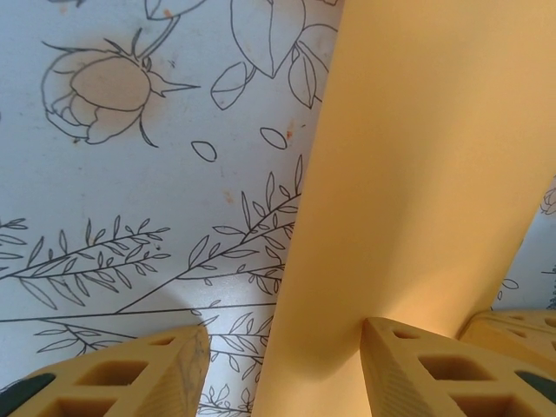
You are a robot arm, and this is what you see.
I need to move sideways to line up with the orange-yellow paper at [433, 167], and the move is 39 millimetres to the right.
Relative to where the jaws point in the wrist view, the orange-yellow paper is 43 millimetres up.
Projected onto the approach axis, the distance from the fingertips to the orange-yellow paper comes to 16 millimetres.
